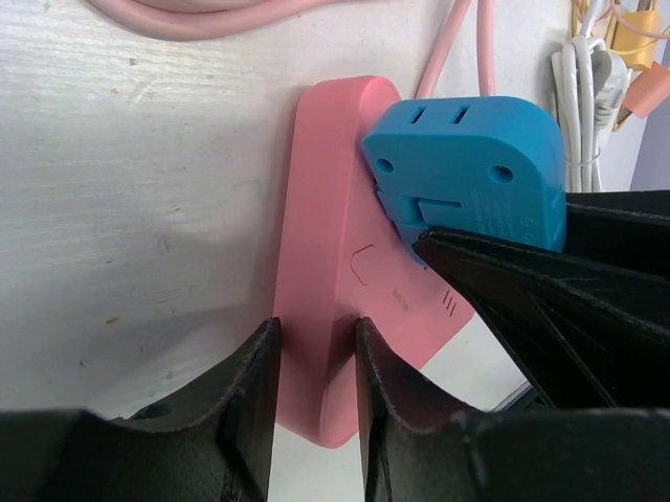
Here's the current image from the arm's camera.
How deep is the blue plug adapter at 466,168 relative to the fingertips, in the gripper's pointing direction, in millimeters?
Roughly 7 millimeters.

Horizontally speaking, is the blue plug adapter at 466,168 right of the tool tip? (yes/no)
Yes.

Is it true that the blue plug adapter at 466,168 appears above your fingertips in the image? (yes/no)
Yes.

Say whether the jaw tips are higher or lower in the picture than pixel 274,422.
In the picture, the jaw tips appear higher than pixel 274,422.

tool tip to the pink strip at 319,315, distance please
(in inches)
Distance is 0.3 inches.

